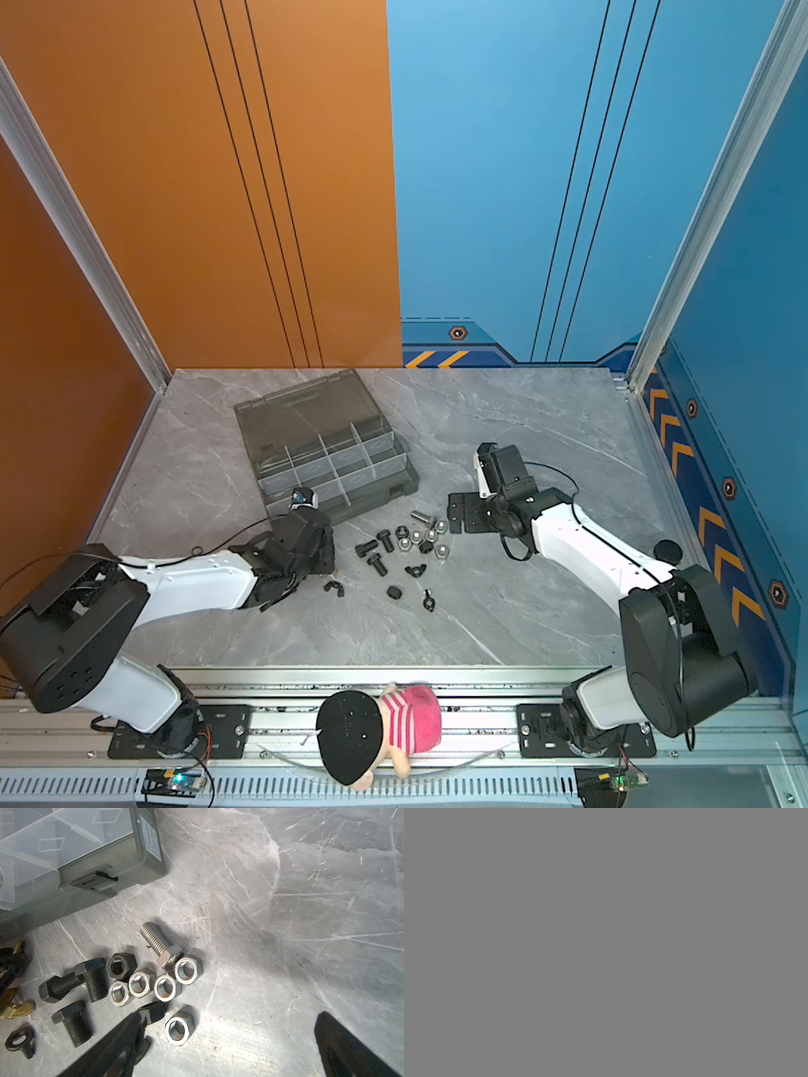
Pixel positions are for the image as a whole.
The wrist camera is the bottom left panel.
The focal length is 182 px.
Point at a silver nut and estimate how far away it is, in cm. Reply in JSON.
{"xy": [179, 1027], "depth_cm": 17.6}
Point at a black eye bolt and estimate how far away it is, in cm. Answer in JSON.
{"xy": [20, 1038], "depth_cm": 21.9}
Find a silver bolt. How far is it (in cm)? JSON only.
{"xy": [160, 943], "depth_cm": 17.3}
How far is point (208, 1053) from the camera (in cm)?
17.0
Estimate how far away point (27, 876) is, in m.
0.20
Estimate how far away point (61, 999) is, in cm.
21.2
